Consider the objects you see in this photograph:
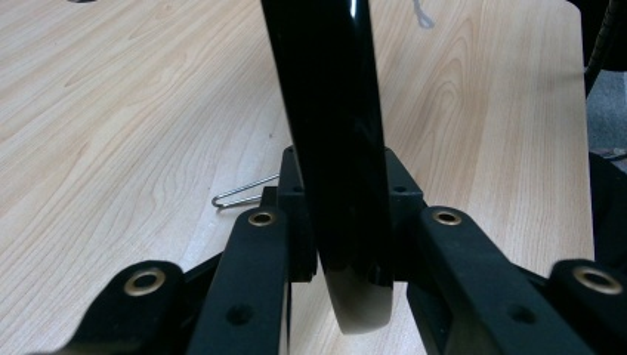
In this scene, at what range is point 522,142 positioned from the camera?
25.9 cm

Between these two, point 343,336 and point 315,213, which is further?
point 343,336

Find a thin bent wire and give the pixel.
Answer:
[235,203]

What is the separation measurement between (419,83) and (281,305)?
0.917 feet

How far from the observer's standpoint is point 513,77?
0.302 meters

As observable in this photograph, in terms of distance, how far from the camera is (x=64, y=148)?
23.5cm

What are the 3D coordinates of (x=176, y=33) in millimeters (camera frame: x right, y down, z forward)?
(-135, -143, 316)

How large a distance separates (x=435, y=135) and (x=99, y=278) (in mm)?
252

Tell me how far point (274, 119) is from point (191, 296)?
207 mm

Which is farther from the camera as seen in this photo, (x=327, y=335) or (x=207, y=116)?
(x=207, y=116)

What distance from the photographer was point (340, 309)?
87 millimetres

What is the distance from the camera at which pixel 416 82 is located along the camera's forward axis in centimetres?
29.2

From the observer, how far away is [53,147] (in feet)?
0.770

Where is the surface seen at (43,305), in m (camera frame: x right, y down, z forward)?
(-0.149, 0.071, 0.177)

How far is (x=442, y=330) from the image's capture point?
6.7 centimetres

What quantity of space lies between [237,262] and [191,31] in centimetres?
32.0

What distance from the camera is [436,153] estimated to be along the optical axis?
0.249 metres

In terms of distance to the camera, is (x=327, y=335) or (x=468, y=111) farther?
(x=468, y=111)
